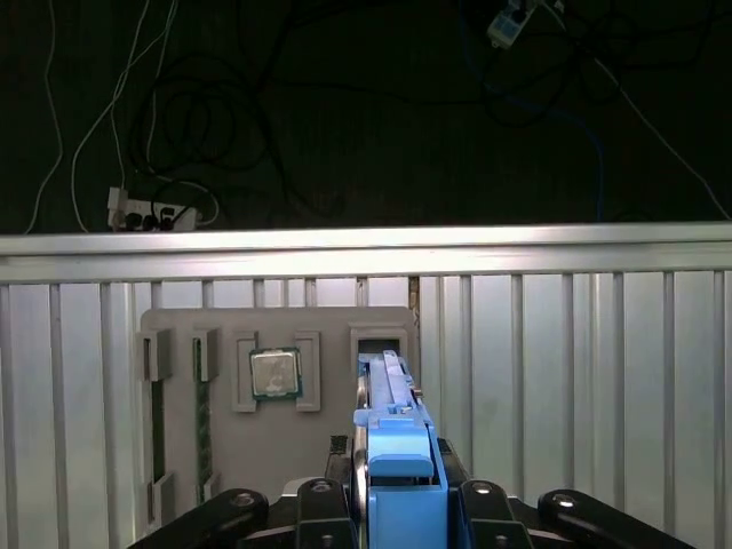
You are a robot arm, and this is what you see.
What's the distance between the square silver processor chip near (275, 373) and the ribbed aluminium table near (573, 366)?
0.230m.
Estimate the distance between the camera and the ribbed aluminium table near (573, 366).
0.353m.
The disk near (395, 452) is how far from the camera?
0.121m.
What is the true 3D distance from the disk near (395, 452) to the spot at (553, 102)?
1.274m.
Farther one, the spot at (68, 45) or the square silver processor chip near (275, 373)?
The spot at (68, 45).
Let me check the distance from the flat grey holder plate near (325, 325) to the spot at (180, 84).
1.103m.
